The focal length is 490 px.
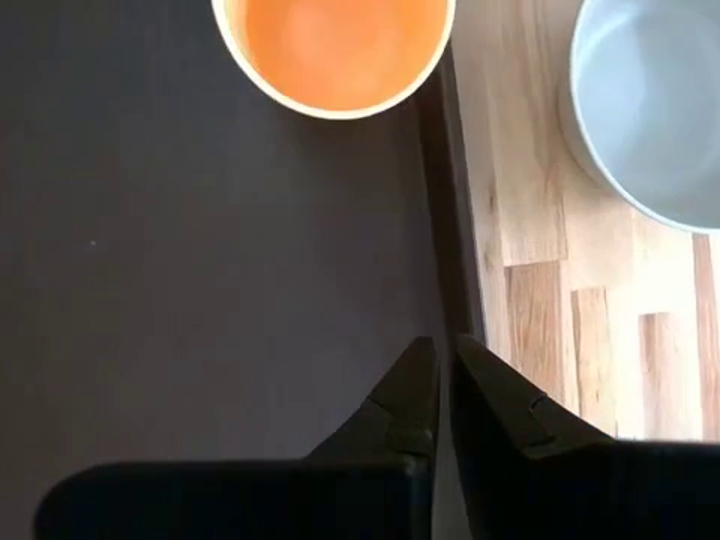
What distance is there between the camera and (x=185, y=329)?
29.7cm

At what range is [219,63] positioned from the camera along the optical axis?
0.942 feet

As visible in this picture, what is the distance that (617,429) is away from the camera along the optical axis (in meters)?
0.32

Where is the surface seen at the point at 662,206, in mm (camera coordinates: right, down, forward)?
(188, -40, 289)

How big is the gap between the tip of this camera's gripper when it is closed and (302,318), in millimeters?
199

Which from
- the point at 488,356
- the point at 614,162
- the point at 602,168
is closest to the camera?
the point at 488,356

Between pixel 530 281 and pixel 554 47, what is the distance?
15.0cm

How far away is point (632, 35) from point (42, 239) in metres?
0.38

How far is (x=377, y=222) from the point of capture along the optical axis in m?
0.30

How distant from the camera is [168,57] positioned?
0.938 ft

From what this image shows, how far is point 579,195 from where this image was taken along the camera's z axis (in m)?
0.31

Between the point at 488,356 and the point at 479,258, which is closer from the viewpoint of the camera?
the point at 488,356

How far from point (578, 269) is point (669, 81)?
0.14m

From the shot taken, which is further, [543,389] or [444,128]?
[543,389]

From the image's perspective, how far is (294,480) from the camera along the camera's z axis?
0.112ft

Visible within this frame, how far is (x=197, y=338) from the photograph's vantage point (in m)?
0.30

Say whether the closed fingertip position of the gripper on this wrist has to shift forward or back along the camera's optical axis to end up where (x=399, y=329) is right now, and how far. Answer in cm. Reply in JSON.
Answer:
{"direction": "forward", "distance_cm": 19.5}

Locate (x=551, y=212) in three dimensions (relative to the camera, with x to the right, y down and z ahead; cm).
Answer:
(12.4, -3.7, 30.7)

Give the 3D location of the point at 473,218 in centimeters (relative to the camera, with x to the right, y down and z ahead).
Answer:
(7.2, -3.3, 30.4)

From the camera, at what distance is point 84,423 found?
0.973 ft

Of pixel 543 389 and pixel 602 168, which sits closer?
pixel 602 168

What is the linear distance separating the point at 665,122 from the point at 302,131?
9.32 inches

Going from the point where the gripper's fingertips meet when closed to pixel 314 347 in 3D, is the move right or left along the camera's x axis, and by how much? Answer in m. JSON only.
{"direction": "left", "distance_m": 0.046}

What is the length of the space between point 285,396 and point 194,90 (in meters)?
0.19

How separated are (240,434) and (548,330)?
0.21 metres

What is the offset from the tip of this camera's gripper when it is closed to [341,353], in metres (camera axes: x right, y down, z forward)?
(-0.029, 0.032, 0.194)

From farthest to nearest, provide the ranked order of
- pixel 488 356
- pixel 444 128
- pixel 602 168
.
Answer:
pixel 444 128 > pixel 602 168 > pixel 488 356
